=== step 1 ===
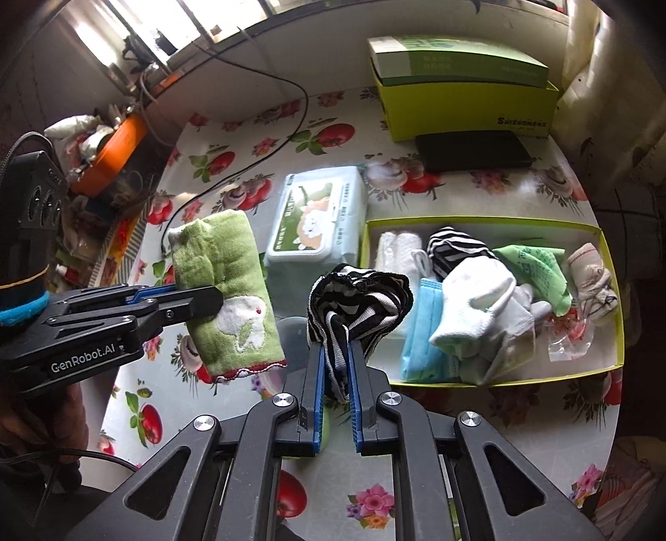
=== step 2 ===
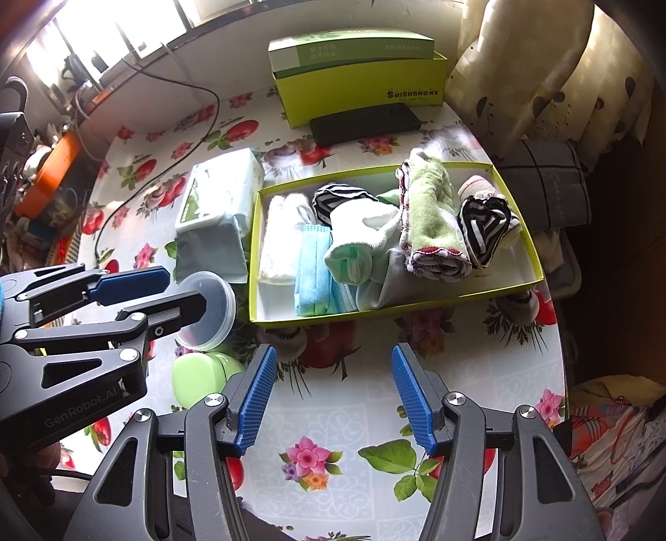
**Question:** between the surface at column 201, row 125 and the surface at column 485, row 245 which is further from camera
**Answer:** surface at column 201, row 125

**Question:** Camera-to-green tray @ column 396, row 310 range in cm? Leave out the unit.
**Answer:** 20.5

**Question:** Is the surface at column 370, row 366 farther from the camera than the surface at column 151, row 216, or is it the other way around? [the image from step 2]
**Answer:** surface at column 151, row 216

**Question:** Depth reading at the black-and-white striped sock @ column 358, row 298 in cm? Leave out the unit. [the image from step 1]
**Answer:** 12.2

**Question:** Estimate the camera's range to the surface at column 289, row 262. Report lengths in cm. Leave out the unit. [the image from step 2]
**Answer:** 24.1

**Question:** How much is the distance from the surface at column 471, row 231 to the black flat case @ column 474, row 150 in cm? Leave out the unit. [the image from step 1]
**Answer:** 14.4

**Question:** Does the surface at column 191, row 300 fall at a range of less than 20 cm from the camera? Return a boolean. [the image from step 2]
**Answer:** true

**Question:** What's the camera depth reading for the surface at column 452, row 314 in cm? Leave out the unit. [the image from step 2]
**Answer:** 22.5

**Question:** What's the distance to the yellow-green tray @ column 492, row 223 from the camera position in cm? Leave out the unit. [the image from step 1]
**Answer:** 21.5

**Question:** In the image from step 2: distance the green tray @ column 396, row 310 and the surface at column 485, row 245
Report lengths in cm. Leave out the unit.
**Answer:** 9.9

